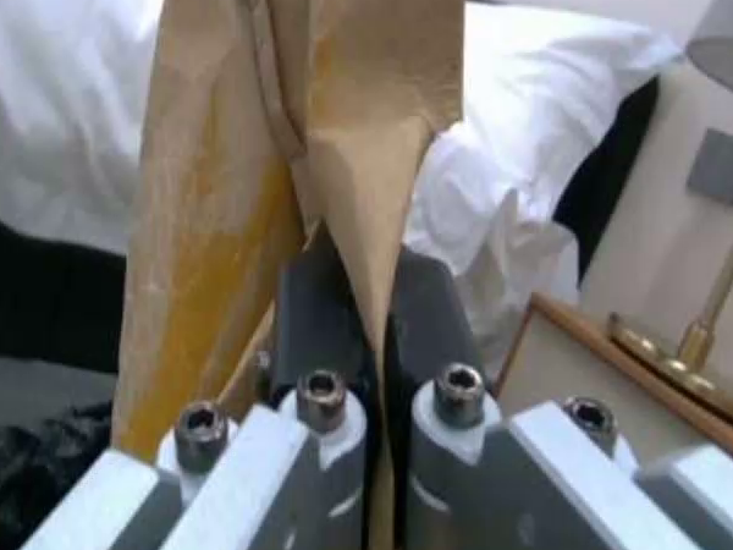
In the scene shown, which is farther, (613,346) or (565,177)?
(565,177)

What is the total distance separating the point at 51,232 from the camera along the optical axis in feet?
1.78

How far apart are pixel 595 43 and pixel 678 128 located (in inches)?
7.94

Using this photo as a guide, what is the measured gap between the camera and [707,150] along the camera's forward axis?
1.17 meters

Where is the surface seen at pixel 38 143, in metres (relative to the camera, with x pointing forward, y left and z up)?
(0.500, 0.294, 0.088)

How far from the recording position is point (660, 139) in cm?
123.7

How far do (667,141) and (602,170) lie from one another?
0.12 meters

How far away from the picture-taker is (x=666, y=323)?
116.9 cm

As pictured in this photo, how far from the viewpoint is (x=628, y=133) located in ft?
4.09

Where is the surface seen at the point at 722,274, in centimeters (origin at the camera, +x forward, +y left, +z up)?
(94.0, -52.0, 0.2)

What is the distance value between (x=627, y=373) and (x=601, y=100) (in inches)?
19.56

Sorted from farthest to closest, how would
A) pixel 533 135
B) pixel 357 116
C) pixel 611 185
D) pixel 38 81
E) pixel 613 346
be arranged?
1. pixel 611 185
2. pixel 533 135
3. pixel 613 346
4. pixel 38 81
5. pixel 357 116

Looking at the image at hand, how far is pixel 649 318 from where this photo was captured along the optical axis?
1192 millimetres

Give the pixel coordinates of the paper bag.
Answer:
(297, 86)

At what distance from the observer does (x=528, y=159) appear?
109.3 centimetres

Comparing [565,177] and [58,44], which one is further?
[565,177]

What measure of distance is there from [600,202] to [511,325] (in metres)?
0.38

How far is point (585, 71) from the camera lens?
3.909 ft
